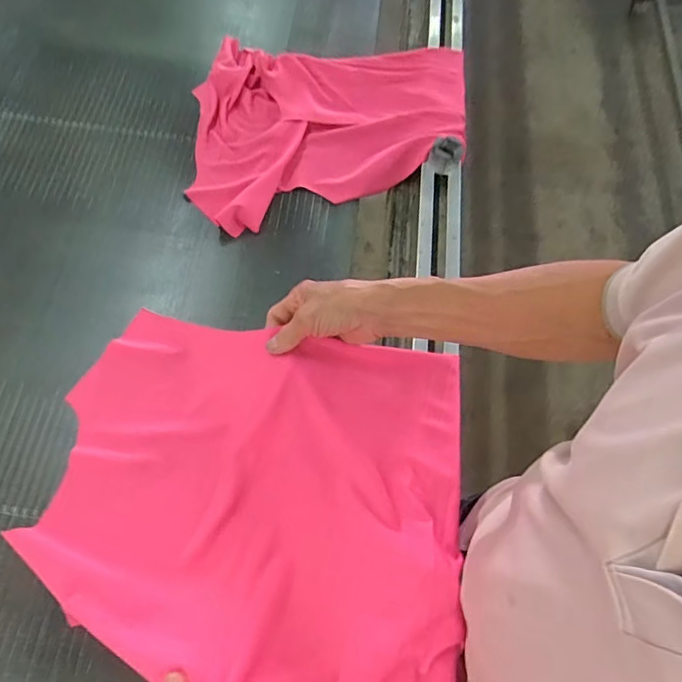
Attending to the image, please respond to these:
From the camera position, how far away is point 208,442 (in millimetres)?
524

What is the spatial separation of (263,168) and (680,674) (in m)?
0.641

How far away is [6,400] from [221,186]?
0.359m

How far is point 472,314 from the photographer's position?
0.480 meters

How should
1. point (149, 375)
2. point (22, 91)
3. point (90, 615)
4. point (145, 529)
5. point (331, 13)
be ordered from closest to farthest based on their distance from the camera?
point (90, 615), point (145, 529), point (149, 375), point (22, 91), point (331, 13)

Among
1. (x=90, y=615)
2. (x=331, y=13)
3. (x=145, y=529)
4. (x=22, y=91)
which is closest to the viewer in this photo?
(x=90, y=615)

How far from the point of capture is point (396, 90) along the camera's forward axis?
759mm

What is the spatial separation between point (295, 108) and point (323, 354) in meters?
0.382

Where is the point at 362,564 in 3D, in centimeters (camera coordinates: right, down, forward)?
(1.7, 20.0, 46.8)

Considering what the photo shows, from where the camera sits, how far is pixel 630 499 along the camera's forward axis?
24.9cm

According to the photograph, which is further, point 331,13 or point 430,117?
point 331,13

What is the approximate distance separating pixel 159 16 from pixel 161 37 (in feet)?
0.110

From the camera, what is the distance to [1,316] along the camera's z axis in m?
0.555

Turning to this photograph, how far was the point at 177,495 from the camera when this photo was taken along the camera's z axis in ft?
1.647

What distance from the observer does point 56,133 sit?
2.242ft

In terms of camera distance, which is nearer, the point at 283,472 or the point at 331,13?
the point at 283,472

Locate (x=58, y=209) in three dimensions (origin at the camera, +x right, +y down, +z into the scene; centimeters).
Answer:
(-35.6, -16.4, 63.3)

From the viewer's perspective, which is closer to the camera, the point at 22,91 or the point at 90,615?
the point at 90,615

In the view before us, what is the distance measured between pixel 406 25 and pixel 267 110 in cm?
32.0

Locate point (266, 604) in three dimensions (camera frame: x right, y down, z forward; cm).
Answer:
(-6.7, 23.0, 44.6)

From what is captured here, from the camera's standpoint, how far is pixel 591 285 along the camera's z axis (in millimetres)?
453

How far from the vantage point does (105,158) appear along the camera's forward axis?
67.6cm

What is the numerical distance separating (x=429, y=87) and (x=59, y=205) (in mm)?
514
